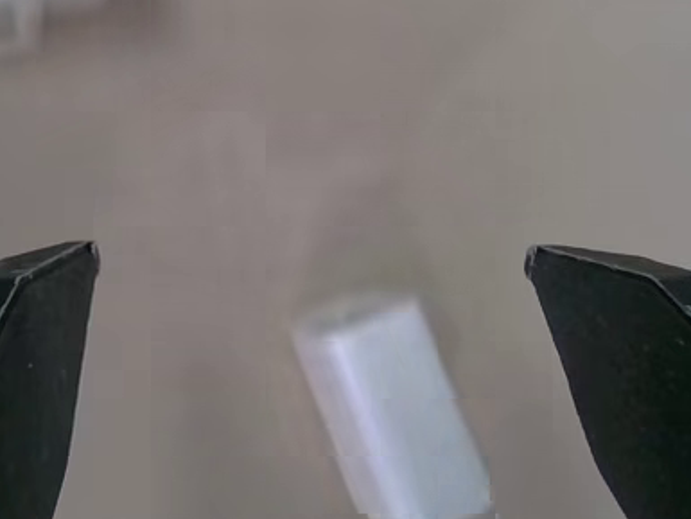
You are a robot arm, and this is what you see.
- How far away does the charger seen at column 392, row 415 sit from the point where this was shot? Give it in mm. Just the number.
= 161
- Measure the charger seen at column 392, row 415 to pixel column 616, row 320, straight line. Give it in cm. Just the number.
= 8.2
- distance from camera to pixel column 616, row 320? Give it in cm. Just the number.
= 8.7
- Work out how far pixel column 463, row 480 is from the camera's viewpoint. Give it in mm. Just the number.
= 169
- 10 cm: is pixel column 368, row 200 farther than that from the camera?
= yes
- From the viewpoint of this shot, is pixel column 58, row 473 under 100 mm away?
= yes
